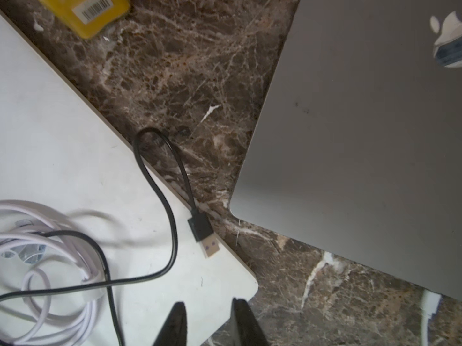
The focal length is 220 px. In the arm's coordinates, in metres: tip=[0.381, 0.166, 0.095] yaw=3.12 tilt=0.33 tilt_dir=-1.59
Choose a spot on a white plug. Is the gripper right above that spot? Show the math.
White plug: at (430, 303)
Where the gripper would land: (210, 250)
Gap right in the image ≈ 0.175 m
Gap up in the image ≈ -0.041 m
Image right, in the arm's axes = (cos(yaw), sin(yaw)) = (cos(3.12), sin(3.12)) = (-1.000, 0.022)
Image up, in the arm's axes = (-sin(yaw), cos(yaw)) = (-0.022, -1.000)
Move = gap right × image right + gap up × image up = 0.175 × (-1.000, 0.022) + (-0.041) × (-0.022, -1.000) = (-0.174, 0.045) m
Target = tip + move = (0.381, 0.166) + (-0.174, 0.045) = (0.207, 0.211) m
Length of the move = √((-0.174)² + 0.045²) = 0.180 m
Lined up (within 0.02 m)? 0.180 ≥ 0.02, so no
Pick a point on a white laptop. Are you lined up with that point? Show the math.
White laptop: at (4, 133)
Where the gripper would land: (210, 250)
Gap right in the image ≈ -0.147 m
Gap up in the image ≈ 0.079 m
Image right, in the arm's axes = (cos(yaw), sin(yaw)) = (cos(3.12), sin(3.12)) = (-1.000, 0.022)
Image up, in the arm's axes = (-sin(yaw), cos(yaw)) = (-0.022, -1.000)
Move = gap right × image right + gap up × image up = -0.147 × (-1.000, 0.022) + 0.079 × (-0.022, -1.000) = (0.145, -0.082) m
Target = tip + move = (0.381, 0.166) + (0.145, -0.082) = (0.526, 0.084) m
Length of the move = √(0.145² + (-0.082)²) = 0.167 m
Lined up (within 0.02 m)? 0.167 ≥ 0.02, so no
